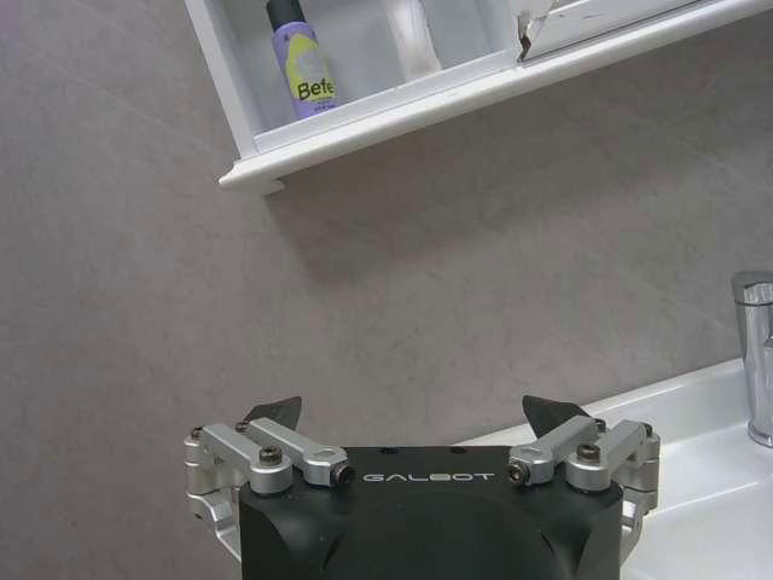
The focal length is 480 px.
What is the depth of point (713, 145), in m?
0.399
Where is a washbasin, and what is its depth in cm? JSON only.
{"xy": [709, 528], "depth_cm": 34.5}
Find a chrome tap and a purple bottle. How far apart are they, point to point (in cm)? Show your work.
Chrome tap: at (753, 286), depth ≈ 34.9 cm
Purple bottle: at (298, 54), depth ≈ 33.3 cm
Offset in the image plane ≈ 37.2 cm
Depth offset = 34.9 - 33.3 = 1.6 cm
Total distance = √(offset in the image plane² + depth offset²) = √(37.2² + 1.6²) = 37.2 cm
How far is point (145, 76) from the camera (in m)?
0.388
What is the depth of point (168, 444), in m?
0.440
